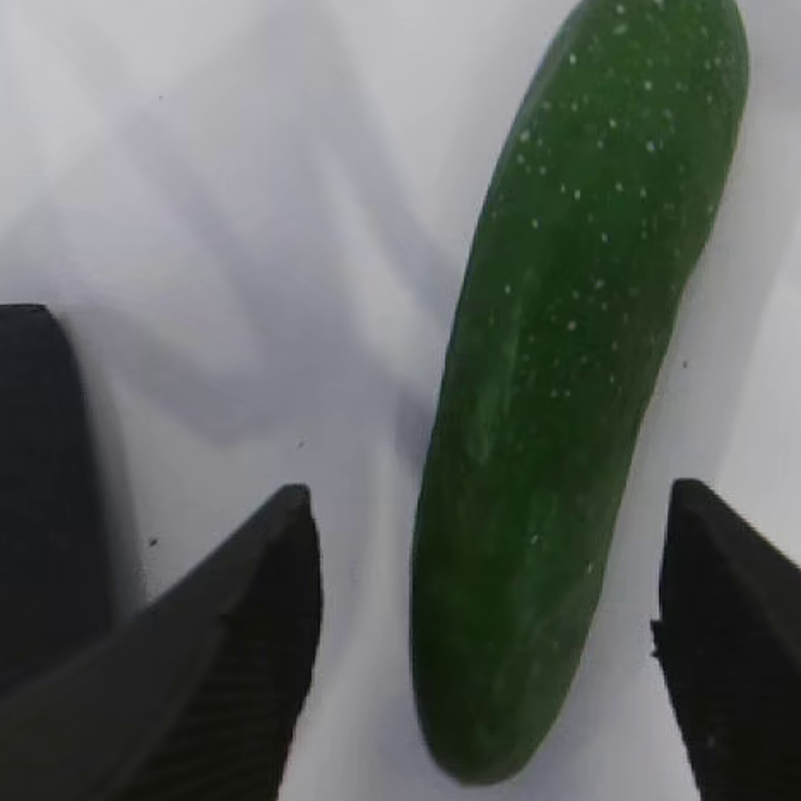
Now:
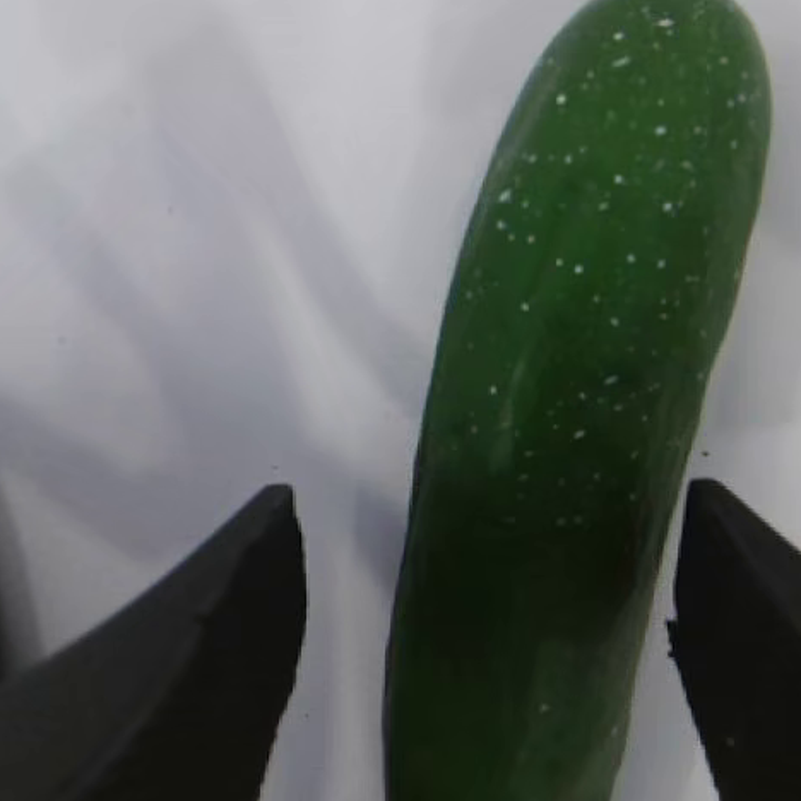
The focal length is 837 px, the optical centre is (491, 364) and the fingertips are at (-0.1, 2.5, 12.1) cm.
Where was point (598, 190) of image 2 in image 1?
[596, 132]
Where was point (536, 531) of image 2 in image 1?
[534, 401]
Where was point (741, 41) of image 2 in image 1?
[721, 14]
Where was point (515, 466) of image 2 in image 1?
[520, 349]
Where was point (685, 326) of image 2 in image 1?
[661, 245]
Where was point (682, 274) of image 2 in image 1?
[660, 202]
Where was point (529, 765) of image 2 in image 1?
[523, 584]
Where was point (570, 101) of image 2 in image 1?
[579, 60]
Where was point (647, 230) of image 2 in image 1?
[634, 165]
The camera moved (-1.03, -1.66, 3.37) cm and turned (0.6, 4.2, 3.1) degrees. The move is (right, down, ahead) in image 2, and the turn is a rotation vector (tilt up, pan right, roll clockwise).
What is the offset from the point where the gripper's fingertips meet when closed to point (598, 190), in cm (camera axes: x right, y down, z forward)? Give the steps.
Same point in image 1: (596, 132)
Lens distortion: small
Corrected for the turn = (596, 132) rotated by (-0.6, -4.2, -3.1) degrees = (522, 139)
Disparity in x = 522 - 598 = -76 px
Pixels from centre = 522 - 491 = 31 px
Depth = (focal length · move right - pixels from centre · move ahead) / disparity = (837 · (-1.03) - 31 · 3.37) / (-76) = (-862.11 - 104.47) / (-76) = -966.58 / (-76) = 12.7 cm
Right of the camera = (x - centre x) · depth / focal length = (598 - 491) · 12.7 / 837 = 1.6 cm
Down from the camera = (y - centre y) · depth / focal length = (190 - 364) · 12.7 / 837 = -2.6 cm
From the fingertips = (right, down, depth) - fingertips = (1.6, -2.6, 12.7) - (-0.1, 2.5, 12.1) = (1.7, -5.1, 0.6) cm
Between the fingers? no
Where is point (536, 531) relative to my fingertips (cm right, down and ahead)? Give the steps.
Same point in image 1: (534, 401)
Lens distortion: small
Corrected for the turn = (534, 401) rotated by (-0.6, -4.2, -3.1) degrees = (475, 409)
Disparity in y = 409 - 531 = -122 px
Pixels from centre = 409 - 364 = 45 px
Depth = (focal length · move down - pixels from centre · move ahead) / disparity = (837 · (-1.66) - 45 · 3.37) / (-122) = (-1389.42 - 151.65) / (-122) = -1541.07 / (-122) = 12.6 cm
Right of the camera = (x - centre x) · depth / focal length = (536 - 491) · 12.6 / 837 = 0.7 cm
Down from the camera = (y - centre y) · depth / focal length = (531 - 364) · 12.6 / 837 = 2.5 cm
From the fingertips = (right, down, depth) - fingertips = (0.7, 2.5, 12.6) - (-0.1, 2.5, 12.1) = (0.8, 0.0, 0.5) cm
Between the fingers? yes
